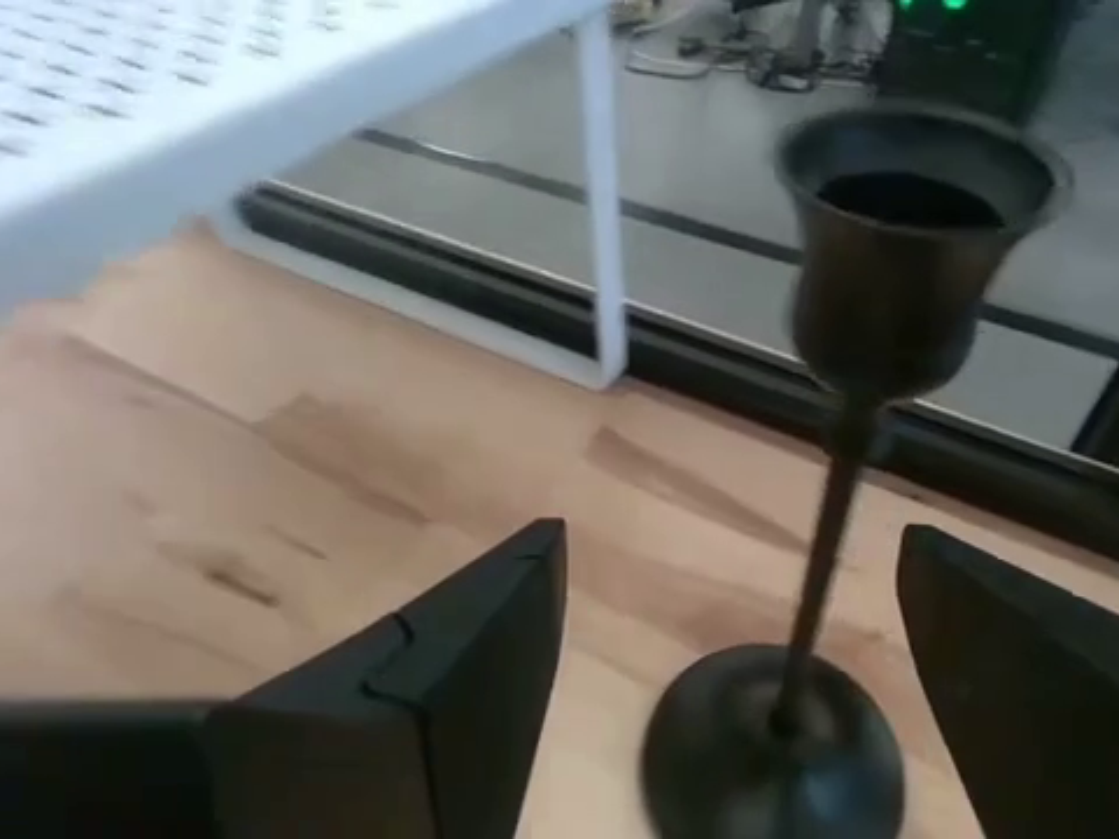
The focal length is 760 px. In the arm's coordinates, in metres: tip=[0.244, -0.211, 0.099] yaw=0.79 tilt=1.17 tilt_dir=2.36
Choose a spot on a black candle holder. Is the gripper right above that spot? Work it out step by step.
Black candle holder: at (840, 443)
Going straight down, the gripper lands at: (707, 823)
Offset right in the image ≈ 0.016 m
Offset up in the image ≈ 0.016 m
Image right, in the arm's axes = (cos(yaw), sin(yaw)) = (cos(0.79), sin(0.79)) = (0.704, 0.710)
Image up, in the arm's axes = (-sin(yaw), cos(yaw)) = (-0.710, 0.704)
Move = offset right · image right + offset up · image up = 0.016 · (0.704, 0.710) + 0.016 · (-0.710, 0.704) = (0.000, 0.023) m
Goal = tip + move = (0.244, -0.211) + (0.000, 0.023) = (0.244, -0.188) m
Length of the move = √(0.000² + 0.023²) = 0.023 m
Lined up (within 0.02 m)? 0.023 ≥ 0.02, so no
